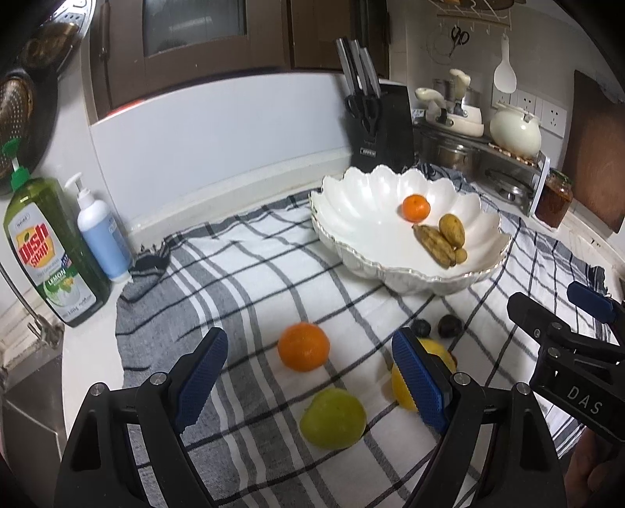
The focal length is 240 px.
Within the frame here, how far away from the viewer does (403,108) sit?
0.413m

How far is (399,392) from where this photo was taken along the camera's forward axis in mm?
157

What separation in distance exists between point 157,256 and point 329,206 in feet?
0.880

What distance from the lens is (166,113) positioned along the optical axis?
0.276 meters

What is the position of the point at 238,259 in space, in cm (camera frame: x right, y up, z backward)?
(-10.1, 0.9, -33.0)

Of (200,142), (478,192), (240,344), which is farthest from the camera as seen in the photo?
(478,192)

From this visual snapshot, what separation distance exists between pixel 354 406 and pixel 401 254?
22.3 cm

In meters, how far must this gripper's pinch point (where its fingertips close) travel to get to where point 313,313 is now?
0.128

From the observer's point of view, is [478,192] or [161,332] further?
[478,192]

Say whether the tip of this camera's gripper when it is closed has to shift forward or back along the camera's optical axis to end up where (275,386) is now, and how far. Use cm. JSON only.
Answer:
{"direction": "forward", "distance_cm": 6.5}

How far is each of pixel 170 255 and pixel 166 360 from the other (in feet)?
0.634

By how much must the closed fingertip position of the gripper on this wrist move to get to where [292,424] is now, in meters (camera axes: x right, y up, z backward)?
(-0.014, -0.097, -0.037)

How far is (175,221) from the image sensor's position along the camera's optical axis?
1.226 ft

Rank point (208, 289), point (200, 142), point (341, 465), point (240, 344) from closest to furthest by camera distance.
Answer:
point (341, 465)
point (240, 344)
point (208, 289)
point (200, 142)

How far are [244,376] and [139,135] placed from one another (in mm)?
377

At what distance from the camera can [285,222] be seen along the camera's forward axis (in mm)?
391

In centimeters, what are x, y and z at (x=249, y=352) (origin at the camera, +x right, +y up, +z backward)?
(-6.0, -8.6, -22.3)

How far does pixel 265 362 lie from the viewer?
21.4 centimetres

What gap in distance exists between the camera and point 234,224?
0.385 metres

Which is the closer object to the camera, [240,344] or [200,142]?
[240,344]

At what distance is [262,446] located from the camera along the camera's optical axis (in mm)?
152

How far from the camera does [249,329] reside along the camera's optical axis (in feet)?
0.799

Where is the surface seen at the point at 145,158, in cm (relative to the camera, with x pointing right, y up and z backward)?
(-26.6, 17.4, -29.5)

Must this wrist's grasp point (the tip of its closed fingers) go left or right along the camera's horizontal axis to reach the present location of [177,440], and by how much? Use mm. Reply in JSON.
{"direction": "left", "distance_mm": 35}

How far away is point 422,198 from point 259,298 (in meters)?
0.293

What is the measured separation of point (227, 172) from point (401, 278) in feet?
1.180

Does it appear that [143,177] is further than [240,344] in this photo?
Yes
